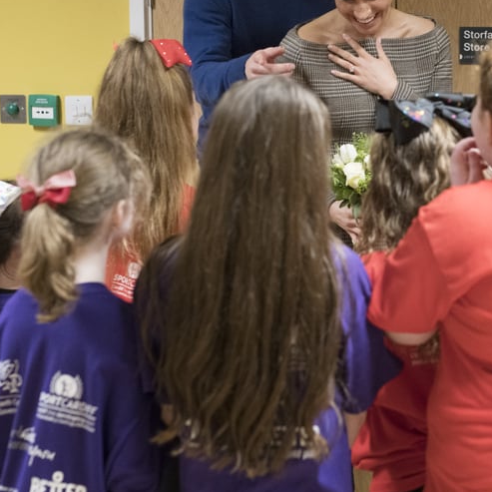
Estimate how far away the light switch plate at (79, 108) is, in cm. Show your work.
Edge pixels: (77, 95), (77, 125)
Actual size ≈ 11.6 cm
Apparent size = 125 - 95 = 30 px
Focal length ≈ 940 px
Depth = focal length * actual size / apparent size = 940 * 11.6 / 30 = 363.5 cm
